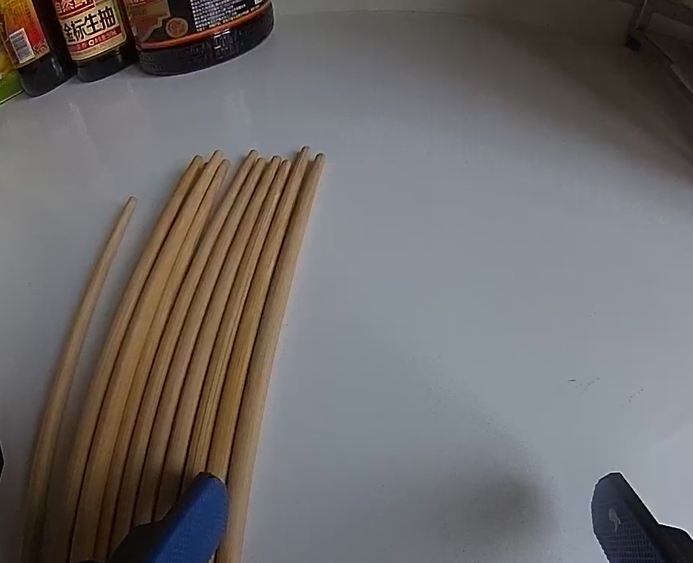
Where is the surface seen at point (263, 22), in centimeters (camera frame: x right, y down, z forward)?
(-6.4, -18.5, 28.3)

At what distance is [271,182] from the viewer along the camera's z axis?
0.191 metres

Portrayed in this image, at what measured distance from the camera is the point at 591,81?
0.824 feet

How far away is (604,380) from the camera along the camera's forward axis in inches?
5.12

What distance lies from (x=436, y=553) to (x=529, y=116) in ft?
0.700

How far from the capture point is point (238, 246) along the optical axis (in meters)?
0.168

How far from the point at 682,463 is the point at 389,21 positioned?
332mm

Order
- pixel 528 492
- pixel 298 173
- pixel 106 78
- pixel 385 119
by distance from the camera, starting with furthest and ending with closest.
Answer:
pixel 106 78, pixel 385 119, pixel 298 173, pixel 528 492

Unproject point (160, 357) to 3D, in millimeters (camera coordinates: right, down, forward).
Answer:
(-62, 23, 142)

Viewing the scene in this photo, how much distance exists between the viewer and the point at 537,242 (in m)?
0.166

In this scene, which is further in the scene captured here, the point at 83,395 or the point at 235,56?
the point at 235,56

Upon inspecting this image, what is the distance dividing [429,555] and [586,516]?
0.048m

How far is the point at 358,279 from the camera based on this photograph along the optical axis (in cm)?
16.0

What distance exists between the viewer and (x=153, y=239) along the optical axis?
173 millimetres

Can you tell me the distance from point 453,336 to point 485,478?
47 mm

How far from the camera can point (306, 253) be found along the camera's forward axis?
0.169m

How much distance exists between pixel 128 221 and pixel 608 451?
21.1 cm

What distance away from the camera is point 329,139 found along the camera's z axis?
0.694ft

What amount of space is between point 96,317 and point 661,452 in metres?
0.210

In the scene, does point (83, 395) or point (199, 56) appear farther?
point (199, 56)

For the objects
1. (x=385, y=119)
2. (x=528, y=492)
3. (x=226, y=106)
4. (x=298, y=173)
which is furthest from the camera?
(x=226, y=106)

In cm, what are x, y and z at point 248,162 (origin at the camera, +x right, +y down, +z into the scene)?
(-4.4, -5.4, 19.9)

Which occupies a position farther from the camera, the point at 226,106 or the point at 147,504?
the point at 226,106
